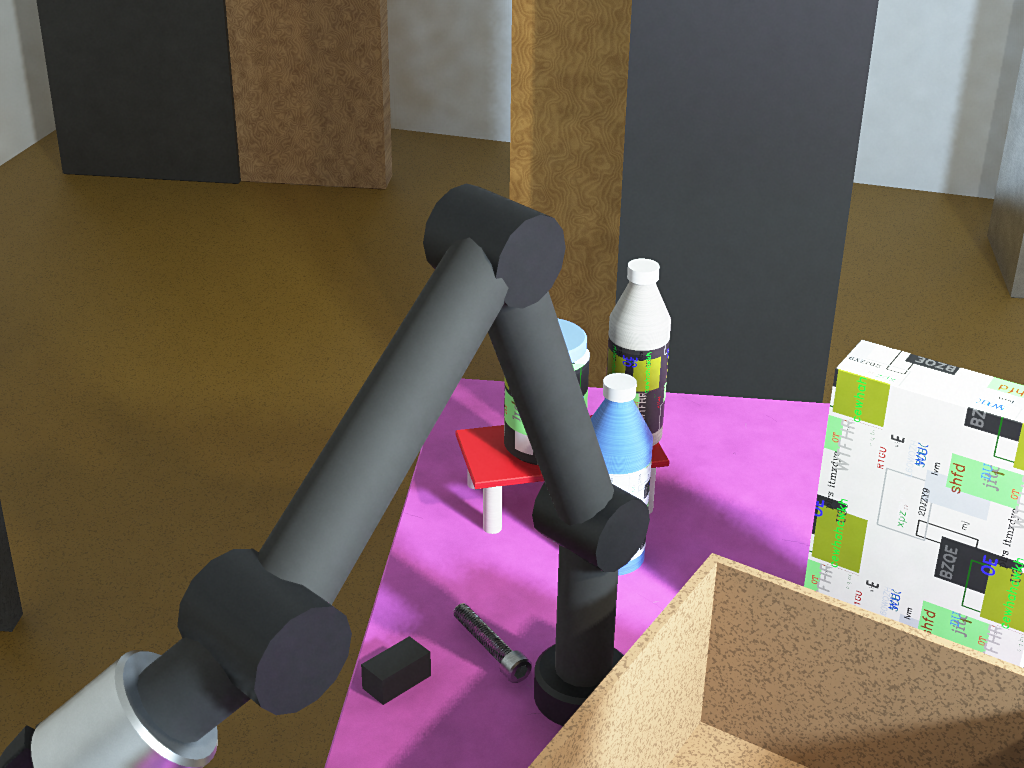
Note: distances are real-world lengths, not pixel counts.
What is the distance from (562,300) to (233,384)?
91.1 cm

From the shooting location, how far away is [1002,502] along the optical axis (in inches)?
43.65

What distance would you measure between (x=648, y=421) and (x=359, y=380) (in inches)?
72.68

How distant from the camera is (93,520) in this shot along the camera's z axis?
2.796 metres

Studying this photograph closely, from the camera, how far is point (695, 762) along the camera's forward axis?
119.8 cm

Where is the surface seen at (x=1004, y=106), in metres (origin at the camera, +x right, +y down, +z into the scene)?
(1.338, -0.754, 4.025)

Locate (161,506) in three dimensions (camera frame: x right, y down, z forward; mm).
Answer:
(-672, 235, 2838)

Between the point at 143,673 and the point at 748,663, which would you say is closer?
the point at 143,673

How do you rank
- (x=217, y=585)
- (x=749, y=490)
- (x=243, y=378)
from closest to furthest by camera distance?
(x=217, y=585) → (x=749, y=490) → (x=243, y=378)

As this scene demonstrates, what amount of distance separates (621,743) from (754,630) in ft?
0.503

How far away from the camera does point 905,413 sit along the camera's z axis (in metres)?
1.121

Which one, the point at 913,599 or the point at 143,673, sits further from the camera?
the point at 913,599

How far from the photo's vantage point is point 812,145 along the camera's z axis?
2.105 meters

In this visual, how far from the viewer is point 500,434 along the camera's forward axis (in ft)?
4.935

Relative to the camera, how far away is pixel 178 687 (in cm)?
77.1

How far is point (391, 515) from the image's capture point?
2822 millimetres

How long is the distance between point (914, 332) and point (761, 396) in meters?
1.288
